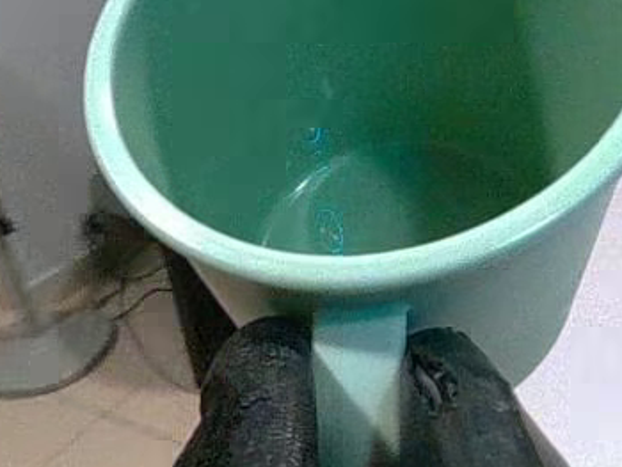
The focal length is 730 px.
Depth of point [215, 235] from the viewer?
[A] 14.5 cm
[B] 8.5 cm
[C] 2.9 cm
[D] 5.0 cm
B
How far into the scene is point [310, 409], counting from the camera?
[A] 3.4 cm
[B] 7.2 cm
B
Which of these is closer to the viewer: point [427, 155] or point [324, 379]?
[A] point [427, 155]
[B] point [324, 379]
B
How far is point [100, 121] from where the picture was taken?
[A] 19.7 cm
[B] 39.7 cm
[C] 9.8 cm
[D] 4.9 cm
C
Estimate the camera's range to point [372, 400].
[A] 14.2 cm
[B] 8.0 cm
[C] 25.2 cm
B
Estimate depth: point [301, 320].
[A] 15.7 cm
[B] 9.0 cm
B
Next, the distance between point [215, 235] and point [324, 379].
2.1 cm
